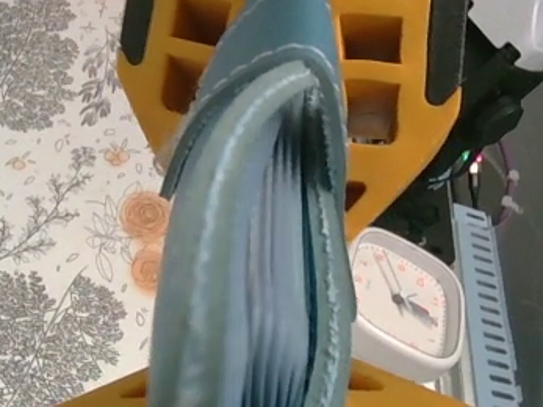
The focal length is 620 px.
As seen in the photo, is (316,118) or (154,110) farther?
(154,110)

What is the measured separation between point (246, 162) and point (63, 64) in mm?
438

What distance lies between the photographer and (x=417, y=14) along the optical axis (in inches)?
4.01

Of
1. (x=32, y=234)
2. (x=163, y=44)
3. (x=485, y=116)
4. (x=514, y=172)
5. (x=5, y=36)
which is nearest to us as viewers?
(x=163, y=44)

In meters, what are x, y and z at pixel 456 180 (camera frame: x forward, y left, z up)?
(0.553, -0.162, 0.021)

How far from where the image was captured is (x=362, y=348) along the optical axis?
392 mm

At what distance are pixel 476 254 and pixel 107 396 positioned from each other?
46.9 cm

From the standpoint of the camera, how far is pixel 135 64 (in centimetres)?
11.2

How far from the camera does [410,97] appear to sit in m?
0.105

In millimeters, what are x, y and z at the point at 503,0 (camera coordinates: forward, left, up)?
(392, -148, 130)

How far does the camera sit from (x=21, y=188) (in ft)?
1.290

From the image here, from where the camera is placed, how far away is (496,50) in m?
0.400

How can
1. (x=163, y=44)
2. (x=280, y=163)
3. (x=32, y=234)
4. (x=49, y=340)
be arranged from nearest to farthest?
(x=280, y=163) < (x=163, y=44) < (x=49, y=340) < (x=32, y=234)

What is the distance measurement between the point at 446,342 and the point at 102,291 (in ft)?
0.729

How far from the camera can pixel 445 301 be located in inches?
16.99

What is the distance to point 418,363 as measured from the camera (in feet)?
1.295

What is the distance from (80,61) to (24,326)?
0.219 m

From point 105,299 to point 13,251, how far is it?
0.064 meters

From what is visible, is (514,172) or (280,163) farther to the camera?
(514,172)

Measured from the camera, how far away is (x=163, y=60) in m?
0.111

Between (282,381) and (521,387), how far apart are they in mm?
443

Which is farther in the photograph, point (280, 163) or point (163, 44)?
point (163, 44)

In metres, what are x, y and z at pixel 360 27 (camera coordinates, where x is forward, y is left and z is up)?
(0.106, -0.015, 0.031)
